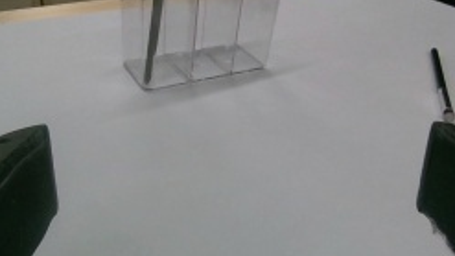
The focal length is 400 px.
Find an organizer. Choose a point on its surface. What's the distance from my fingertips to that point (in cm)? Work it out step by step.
Where the fingertips would meet: at (231, 140), depth ≈ 11.4 cm
Organizer: at (207, 43), depth ≈ 33.2 cm
Forward = object depth - fingertip depth = 33.2 - 11.4 = 21.8 cm
Right of the fingertips ≈ -0.2 cm
Down from the fingertips ≈ -6.6 cm
Distance = √(forward² + right² + down²) = √(21.8² + (-0.2)² + (-6.6)²) = 22.8 cm
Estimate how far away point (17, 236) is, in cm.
7.3
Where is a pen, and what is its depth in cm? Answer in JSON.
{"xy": [448, 109], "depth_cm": 33.7}
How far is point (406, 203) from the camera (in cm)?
24.8
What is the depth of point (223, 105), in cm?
32.4
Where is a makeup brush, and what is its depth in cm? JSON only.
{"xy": [157, 21], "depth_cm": 30.0}
